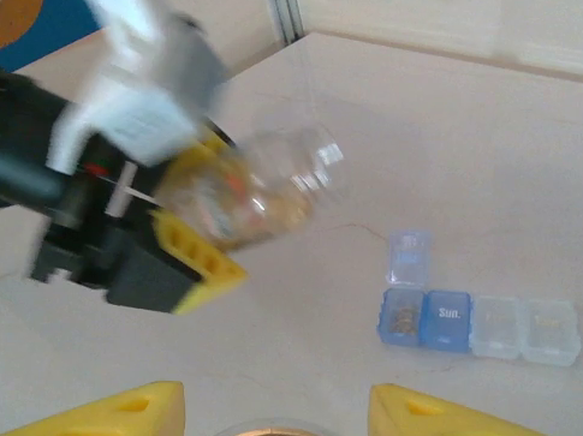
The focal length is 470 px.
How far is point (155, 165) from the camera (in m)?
0.23
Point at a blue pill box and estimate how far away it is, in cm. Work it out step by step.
Location: (446, 308)
Endpoints: (422, 320), (469, 322)
Size in pixels = sqrt((469 - 422)**2 + (322 - 320)**2) = 47 px
Real size ~ 2.8 cm
Distance from the camera = focal length * real size / size in pixels = 470 * 2.8 / 47 = 28.0 cm
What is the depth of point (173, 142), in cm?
17.6
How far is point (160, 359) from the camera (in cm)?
36.7
